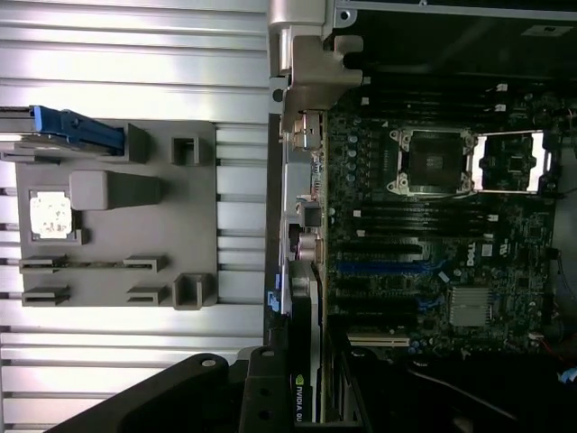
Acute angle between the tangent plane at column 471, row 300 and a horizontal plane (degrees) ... 1
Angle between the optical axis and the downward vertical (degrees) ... 4
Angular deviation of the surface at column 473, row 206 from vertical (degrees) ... 86
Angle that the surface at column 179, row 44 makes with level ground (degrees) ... 0
